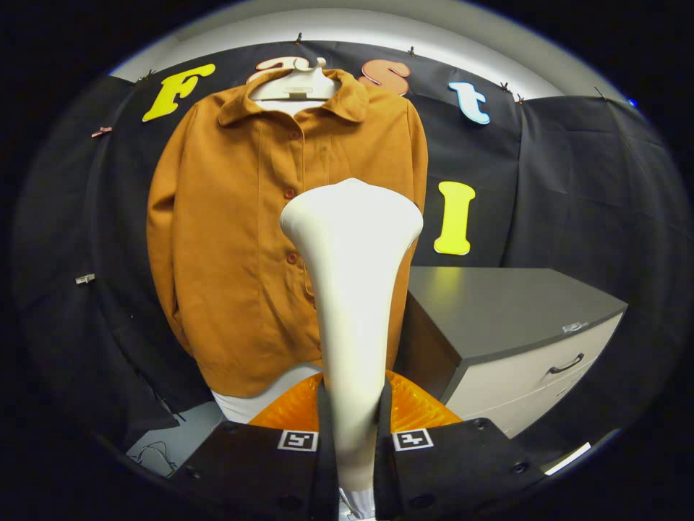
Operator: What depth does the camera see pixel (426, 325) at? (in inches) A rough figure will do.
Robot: 11
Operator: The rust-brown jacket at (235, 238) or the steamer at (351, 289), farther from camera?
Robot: rust-brown jacket
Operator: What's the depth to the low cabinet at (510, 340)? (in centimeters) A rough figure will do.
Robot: 20
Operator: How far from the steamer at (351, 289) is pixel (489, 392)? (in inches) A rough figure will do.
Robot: 10
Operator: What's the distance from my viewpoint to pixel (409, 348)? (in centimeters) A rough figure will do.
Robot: 32
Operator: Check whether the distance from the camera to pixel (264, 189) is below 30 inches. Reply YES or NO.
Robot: YES.
